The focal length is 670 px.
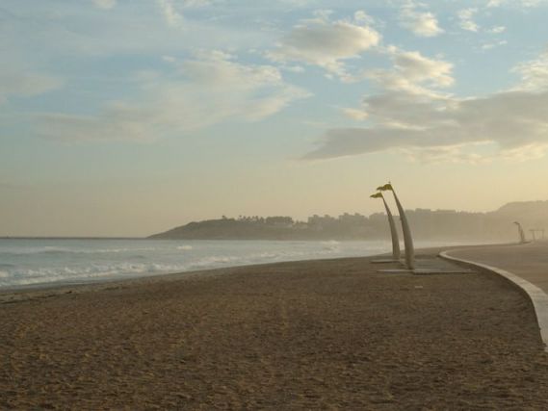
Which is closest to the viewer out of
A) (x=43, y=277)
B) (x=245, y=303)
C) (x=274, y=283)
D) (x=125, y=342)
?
(x=125, y=342)

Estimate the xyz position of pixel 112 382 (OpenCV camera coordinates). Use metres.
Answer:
(-1.58, 1.73, 6.58)

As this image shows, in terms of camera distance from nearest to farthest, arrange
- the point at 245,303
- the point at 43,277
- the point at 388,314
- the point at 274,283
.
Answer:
the point at 388,314 → the point at 245,303 → the point at 274,283 → the point at 43,277

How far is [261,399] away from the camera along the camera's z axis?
567 centimetres

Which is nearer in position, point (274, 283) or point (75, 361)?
point (75, 361)

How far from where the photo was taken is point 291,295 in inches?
586

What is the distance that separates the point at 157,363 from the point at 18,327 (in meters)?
4.65

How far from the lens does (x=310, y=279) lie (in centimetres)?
2039

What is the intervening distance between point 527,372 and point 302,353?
2.57 meters

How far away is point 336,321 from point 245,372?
366 centimetres

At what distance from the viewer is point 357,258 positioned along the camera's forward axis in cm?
3748

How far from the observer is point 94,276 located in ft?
93.8

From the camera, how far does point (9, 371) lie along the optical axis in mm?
7408

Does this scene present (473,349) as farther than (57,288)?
No

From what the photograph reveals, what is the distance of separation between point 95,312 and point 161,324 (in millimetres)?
2891

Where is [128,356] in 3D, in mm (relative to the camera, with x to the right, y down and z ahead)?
(-1723, 1795, 7986)

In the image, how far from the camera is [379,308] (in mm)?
11694

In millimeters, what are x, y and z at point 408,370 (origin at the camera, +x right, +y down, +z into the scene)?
(1339, 1636, 6560)

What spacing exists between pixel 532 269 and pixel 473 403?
1443 cm

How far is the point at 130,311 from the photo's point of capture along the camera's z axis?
12994 mm

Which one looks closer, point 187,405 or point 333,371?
point 187,405

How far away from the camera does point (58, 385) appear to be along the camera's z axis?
258 inches

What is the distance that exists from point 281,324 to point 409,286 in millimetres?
6517
